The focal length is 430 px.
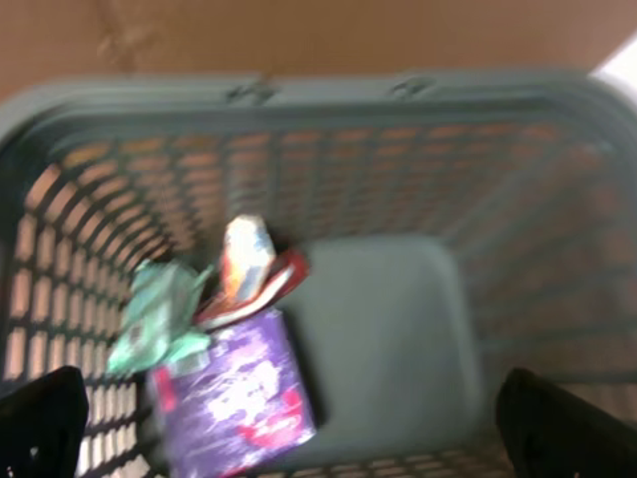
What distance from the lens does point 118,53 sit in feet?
1.377

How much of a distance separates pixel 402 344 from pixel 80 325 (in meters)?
0.318

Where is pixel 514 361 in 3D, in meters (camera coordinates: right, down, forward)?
(0.187, 0.118, 0.423)

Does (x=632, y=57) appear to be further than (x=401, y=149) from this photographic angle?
Yes

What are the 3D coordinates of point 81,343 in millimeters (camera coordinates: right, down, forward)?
(-179, 79, 313)

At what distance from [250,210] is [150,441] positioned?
243mm

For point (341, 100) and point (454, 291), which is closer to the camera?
point (341, 100)

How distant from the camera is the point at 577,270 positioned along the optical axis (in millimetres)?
343

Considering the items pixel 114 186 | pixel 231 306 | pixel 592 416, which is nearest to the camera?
pixel 592 416

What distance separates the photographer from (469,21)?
496 millimetres

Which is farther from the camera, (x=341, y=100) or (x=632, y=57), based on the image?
(x=632, y=57)

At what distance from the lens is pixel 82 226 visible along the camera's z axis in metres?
0.317

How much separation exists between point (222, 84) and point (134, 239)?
0.642ft

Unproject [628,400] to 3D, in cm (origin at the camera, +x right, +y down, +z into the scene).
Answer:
(21.2, 11.1, 30.7)

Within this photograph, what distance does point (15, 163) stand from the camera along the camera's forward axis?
0.241m

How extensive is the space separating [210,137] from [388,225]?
0.248 m

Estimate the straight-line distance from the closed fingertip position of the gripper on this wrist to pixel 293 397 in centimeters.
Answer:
31.4

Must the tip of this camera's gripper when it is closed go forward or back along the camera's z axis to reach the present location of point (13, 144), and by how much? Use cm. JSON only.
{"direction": "forward", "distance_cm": 14.1}

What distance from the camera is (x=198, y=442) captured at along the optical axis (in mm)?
366

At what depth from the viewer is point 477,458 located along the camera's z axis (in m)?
0.406

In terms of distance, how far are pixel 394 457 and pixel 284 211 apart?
0.262 meters

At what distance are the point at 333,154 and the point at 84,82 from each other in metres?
0.173

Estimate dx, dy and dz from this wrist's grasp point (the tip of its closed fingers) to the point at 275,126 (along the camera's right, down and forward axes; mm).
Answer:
(-22, -108, 189)

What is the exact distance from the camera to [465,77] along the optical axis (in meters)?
0.286

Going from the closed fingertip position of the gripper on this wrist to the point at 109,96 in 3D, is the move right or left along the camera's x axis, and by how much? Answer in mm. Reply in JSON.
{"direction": "left", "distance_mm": 118}

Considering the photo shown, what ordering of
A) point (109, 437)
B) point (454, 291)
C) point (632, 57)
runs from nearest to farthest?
point (109, 437)
point (454, 291)
point (632, 57)

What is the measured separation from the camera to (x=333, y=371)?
1.487 ft
